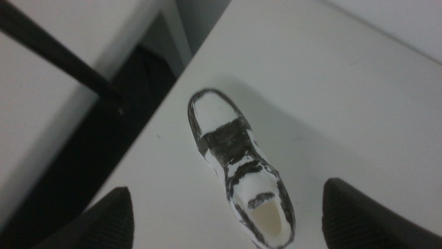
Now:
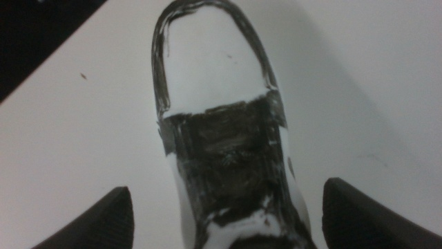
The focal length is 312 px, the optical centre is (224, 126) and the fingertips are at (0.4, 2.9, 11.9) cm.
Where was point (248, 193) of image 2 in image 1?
[239, 152]
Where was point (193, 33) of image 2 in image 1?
[204, 103]
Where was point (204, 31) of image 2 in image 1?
[208, 101]
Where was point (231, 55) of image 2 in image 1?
[221, 107]
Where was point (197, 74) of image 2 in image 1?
[209, 115]
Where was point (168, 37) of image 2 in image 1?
[195, 107]
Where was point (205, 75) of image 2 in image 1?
[212, 114]
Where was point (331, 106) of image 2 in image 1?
[271, 119]
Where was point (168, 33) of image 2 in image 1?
[194, 106]
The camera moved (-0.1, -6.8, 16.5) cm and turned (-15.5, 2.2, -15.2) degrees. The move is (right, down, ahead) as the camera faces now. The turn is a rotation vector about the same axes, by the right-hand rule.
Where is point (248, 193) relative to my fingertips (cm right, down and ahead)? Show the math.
Match in image 1: (239, 152)
Lens distortion: small
Without the rotation = (239, 152) rotated by (15.5, -2.2, 15.2) degrees = (231, 69)
Parallax in y = 69 - 193 = -124 px
Pixels from centre = 69 - 126 = -57 px
Depth = (focal length × move down - pixels from centre × move ahead) / parallax = (312 × (-6.8) - (-57) × 16.5) / (-124) = (-2121.6 - (-940.5)) / (-124) = -1181.1 / (-124) = 9.5 cm
Right of the camera = (x - centre x) × depth / focal length = (248 - 224) × 9.5 / 312 = 0.7 cm
Down from the camera = (y - centre y) × depth / focal length = (193 - 126) × 9.5 / 312 = 2.0 cm
Offset = (right, down, depth) - fingertips = (0.7, 2.0, 9.5) - (0.4, 2.9, 11.9) = (0.3, -0.9, -2.4) cm
Would the fingertips close on that exact spot? maybe
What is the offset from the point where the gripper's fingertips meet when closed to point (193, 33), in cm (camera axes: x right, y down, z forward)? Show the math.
Match in image 1: (204, 103)
Lens distortion: small, but the shift is too small to rely on once the turn is undone
Depth by eye ≈ 10.3 cm
Right of the camera = (x - centre x) × depth / focal length = (193 - 224) × 10.3 / 312 = -1.0 cm
Down from the camera = (y - centre y) × depth / focal length = (33 - 126) × 10.3 / 312 = -3.1 cm
Offset = (right, down, depth) - fingertips = (-1.0, -3.1, 10.3) - (0.4, 2.9, 11.9) = (-1.4, -6.0, -1.6) cm
Would the fingertips close on that exact spot? no
